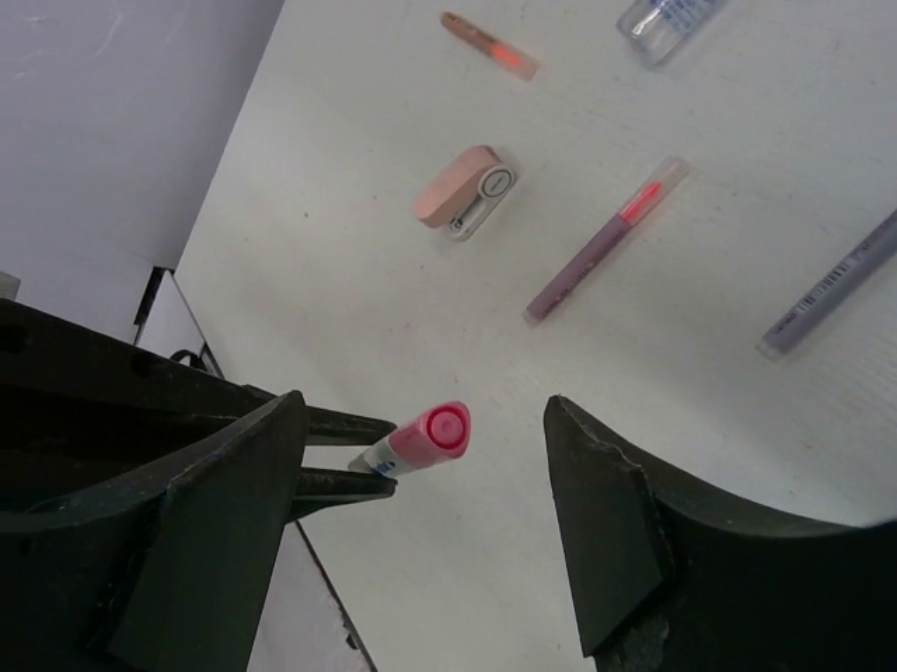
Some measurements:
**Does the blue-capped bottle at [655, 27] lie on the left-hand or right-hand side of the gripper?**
Right

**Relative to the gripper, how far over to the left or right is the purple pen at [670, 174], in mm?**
122 millimetres to the right

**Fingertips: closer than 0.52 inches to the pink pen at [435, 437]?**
No

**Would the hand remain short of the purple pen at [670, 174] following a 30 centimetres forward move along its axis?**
No

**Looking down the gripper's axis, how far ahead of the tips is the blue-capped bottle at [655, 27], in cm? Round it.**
23 centimetres

